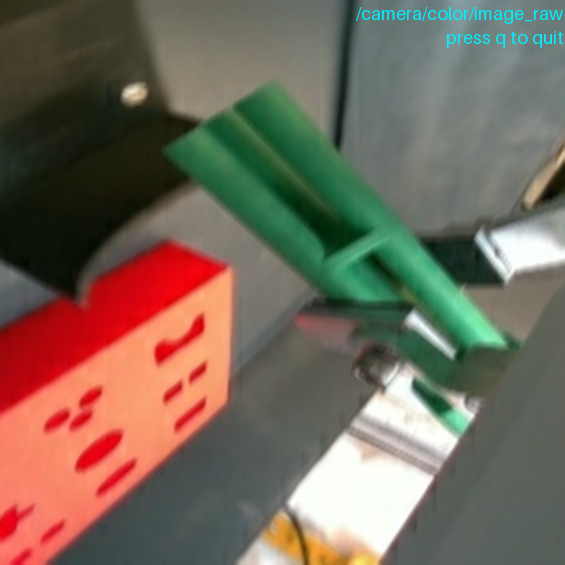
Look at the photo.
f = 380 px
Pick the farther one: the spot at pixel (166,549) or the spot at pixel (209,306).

the spot at pixel (166,549)

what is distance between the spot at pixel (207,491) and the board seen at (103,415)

290 mm

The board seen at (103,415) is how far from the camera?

276 mm

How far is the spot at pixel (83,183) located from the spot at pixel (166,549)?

470 mm

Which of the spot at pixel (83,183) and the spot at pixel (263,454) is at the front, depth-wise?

the spot at pixel (83,183)

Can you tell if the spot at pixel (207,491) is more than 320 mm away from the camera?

yes

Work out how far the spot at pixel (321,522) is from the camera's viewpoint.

557 mm

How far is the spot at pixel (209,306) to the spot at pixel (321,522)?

428 mm

